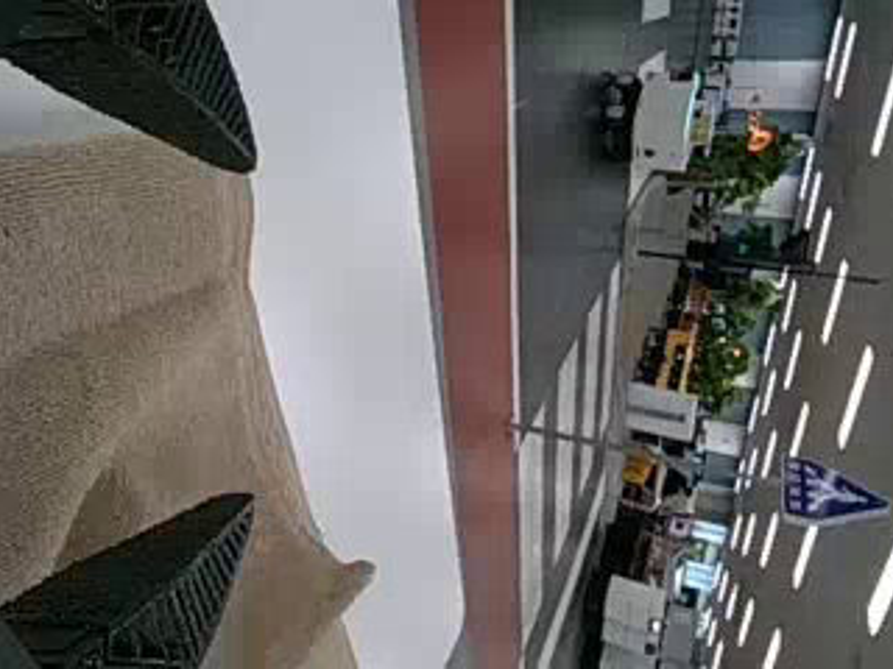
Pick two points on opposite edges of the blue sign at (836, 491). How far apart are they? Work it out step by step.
Physical size ≈ 42.9 cm
Edges: (782, 491), (872, 491)
Size in the image = 872 - 782 = 90 px
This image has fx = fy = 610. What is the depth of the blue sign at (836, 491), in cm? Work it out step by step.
Distance from the camera = focal length · physical size / size in the image = 610 · 42.9 / 90 = 290.8 cm
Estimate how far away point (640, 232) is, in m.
7.288
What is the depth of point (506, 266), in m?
3.340
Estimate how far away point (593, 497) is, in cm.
679.3
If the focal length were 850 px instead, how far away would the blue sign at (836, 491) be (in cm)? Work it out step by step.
Distance from the camera = focal length · physical size / size in the image = 850 · 42.9 / 90 = 405.2 cm
